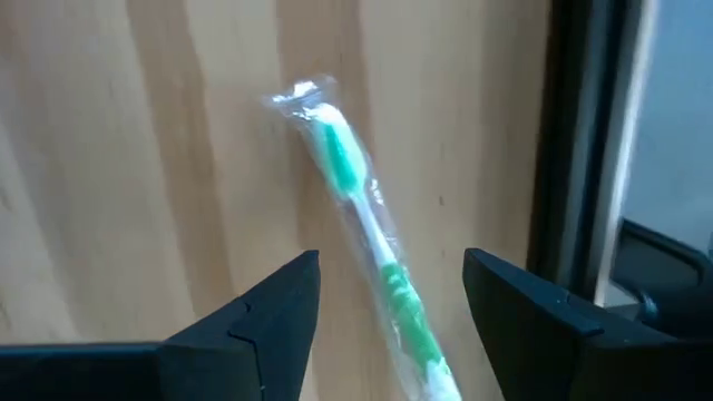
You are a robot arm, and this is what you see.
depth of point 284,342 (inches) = 2.8
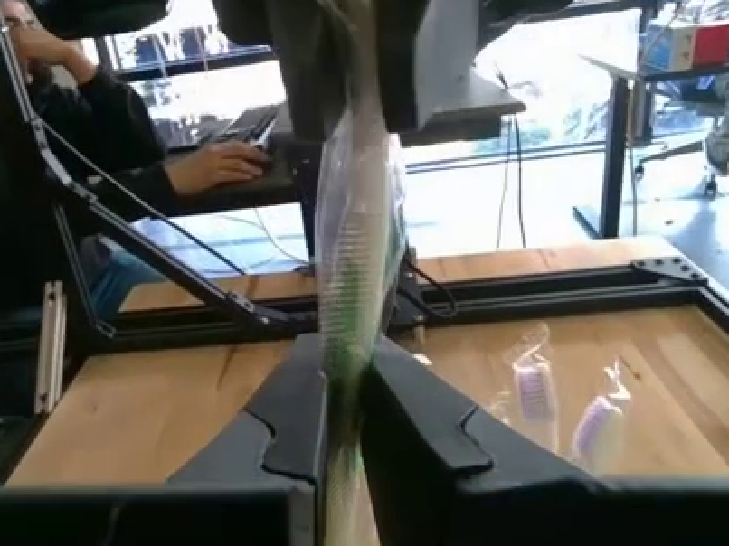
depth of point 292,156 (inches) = 41.4
